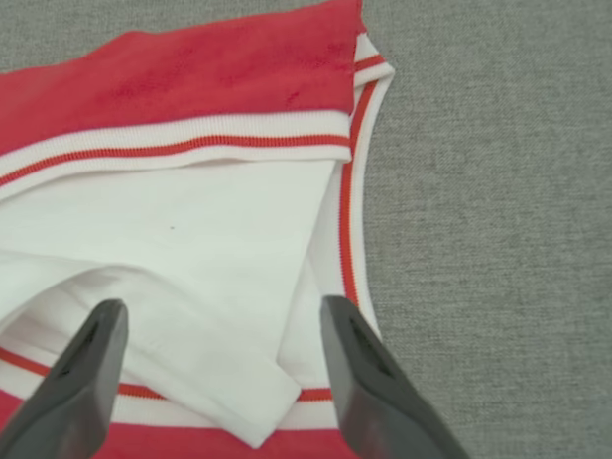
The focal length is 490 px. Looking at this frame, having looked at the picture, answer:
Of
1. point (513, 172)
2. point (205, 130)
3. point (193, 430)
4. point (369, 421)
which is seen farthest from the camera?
point (513, 172)

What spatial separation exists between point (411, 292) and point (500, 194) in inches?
1.76

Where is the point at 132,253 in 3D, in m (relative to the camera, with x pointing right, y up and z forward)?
(-0.052, -0.007, 0.142)

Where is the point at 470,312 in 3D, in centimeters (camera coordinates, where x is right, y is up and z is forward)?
(5.0, -2.6, 16.3)

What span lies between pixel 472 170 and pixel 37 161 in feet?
0.473

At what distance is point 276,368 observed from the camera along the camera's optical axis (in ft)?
0.465

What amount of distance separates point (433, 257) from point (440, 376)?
1.48 inches

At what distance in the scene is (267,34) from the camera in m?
0.167

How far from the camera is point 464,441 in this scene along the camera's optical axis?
0.150m

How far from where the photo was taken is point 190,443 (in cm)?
13.6

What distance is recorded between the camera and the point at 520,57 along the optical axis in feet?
0.648

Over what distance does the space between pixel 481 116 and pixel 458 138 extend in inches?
0.47

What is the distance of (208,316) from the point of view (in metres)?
0.140

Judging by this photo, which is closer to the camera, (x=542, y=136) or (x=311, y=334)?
(x=311, y=334)

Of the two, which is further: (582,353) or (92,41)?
(92,41)

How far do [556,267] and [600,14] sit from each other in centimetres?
10.3

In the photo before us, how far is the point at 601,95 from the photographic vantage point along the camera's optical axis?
0.193 m

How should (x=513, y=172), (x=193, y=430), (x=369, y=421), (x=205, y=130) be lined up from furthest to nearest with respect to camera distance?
1. (x=513, y=172)
2. (x=205, y=130)
3. (x=193, y=430)
4. (x=369, y=421)

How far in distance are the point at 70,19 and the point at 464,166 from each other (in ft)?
0.544

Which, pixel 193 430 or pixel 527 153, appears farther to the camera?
pixel 527 153

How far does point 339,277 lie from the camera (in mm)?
158

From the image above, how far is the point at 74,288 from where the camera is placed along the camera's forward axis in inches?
5.35

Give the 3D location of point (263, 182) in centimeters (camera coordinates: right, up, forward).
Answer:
(-1.4, 1.5, 15.7)
